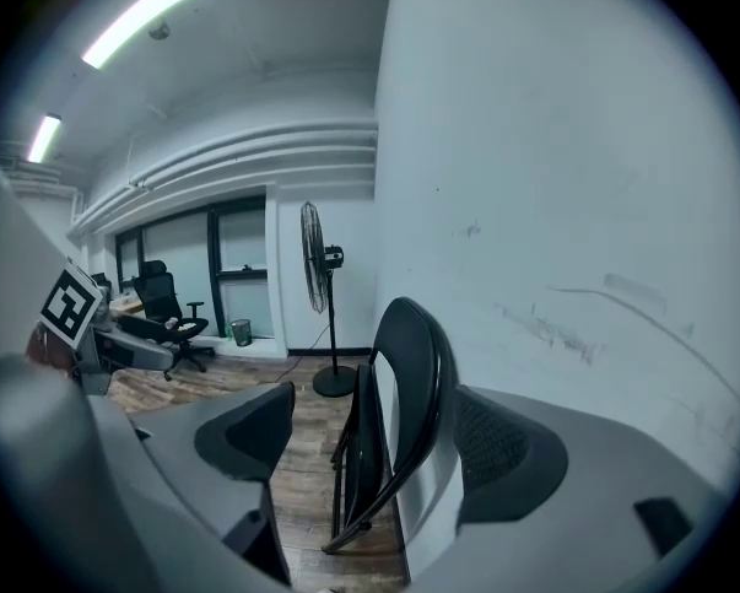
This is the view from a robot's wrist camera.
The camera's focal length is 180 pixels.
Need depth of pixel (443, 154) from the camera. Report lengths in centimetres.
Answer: 24.2 cm.
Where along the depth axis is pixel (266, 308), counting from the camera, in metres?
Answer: Its depth is about 1.995 m.
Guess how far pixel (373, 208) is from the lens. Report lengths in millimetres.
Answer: It's about 1606 mm away.
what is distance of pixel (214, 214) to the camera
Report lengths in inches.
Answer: It's 67.9 in away.
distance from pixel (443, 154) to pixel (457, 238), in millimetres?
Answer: Looks like 149 mm.
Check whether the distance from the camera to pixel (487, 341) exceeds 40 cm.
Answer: no
